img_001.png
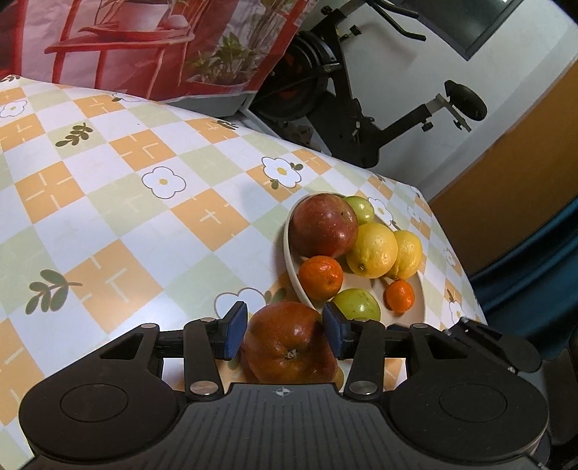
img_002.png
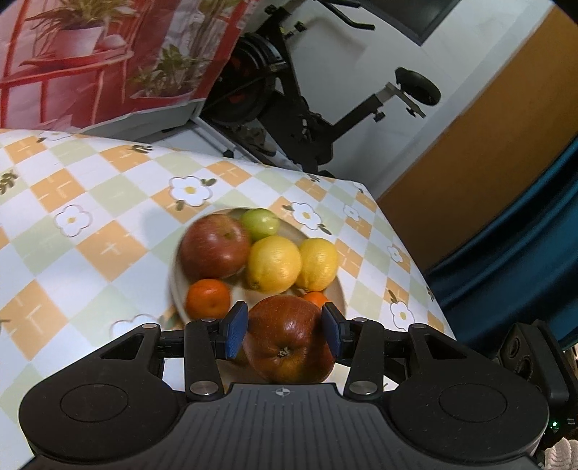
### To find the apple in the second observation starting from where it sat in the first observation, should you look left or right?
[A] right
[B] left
B

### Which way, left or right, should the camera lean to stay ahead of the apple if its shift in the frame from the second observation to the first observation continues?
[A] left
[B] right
B

